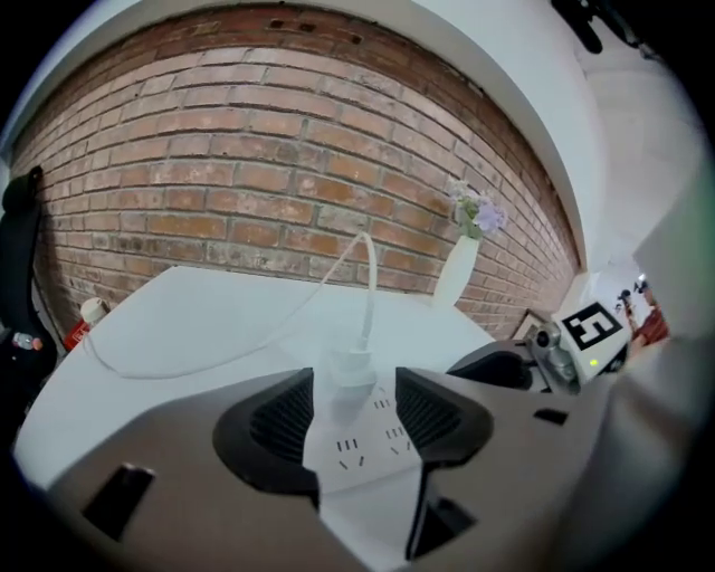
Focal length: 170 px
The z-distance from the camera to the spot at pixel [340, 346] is 25 centimeters.
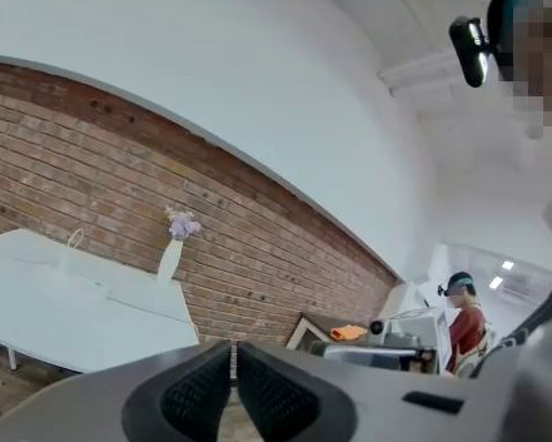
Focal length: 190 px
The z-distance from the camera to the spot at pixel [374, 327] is 21 centimeters.
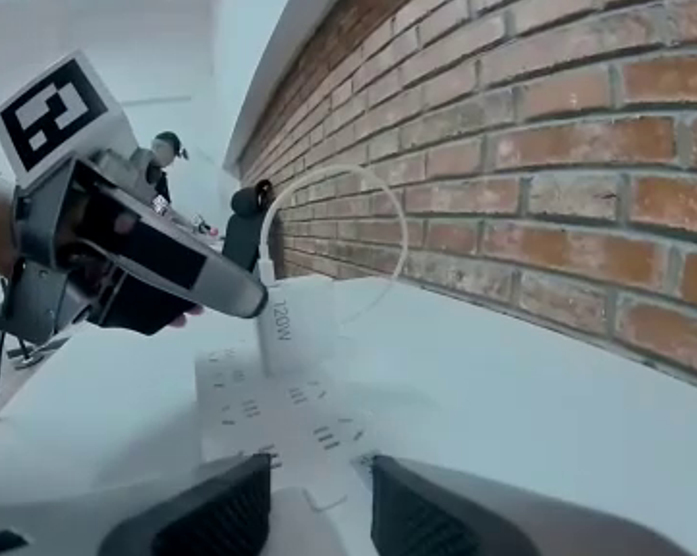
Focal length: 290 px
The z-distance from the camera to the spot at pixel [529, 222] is 34 centimeters.
